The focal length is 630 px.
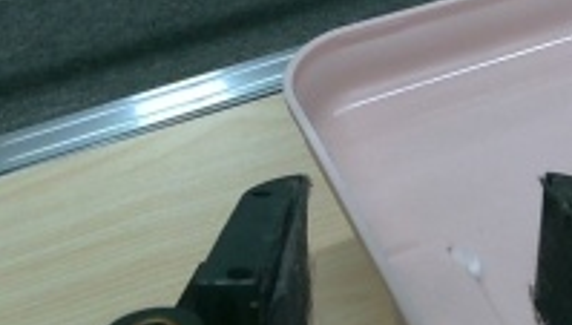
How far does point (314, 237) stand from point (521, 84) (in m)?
0.11

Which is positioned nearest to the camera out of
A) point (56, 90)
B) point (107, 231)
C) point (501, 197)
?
point (501, 197)

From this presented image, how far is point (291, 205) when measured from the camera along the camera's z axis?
0.308ft

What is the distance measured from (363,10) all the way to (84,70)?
0.55 m

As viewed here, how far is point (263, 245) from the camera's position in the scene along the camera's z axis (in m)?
0.08

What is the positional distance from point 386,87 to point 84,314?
0.15m

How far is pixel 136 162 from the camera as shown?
0.29m

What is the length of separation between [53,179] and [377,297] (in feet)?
0.50

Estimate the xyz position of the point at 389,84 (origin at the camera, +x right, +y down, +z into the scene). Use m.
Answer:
(0.034, -0.025, 0.200)

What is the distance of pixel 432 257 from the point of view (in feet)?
0.54

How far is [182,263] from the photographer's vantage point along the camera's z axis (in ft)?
0.85

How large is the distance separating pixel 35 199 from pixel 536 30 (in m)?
0.22

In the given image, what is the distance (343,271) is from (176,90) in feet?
3.07

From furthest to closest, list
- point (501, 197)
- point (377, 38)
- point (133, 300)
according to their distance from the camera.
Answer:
point (133, 300) > point (377, 38) > point (501, 197)

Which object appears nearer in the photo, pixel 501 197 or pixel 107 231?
pixel 501 197

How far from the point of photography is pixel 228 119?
0.30 m

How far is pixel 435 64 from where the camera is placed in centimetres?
20.1

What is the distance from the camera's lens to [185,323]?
0.07m

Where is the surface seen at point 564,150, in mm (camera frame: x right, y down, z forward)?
(85, -4, 180)

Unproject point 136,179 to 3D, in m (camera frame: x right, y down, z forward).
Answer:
(-0.065, 0.008, 0.287)

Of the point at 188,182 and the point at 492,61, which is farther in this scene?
the point at 188,182

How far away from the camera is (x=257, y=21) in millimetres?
1272

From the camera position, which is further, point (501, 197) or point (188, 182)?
point (188, 182)
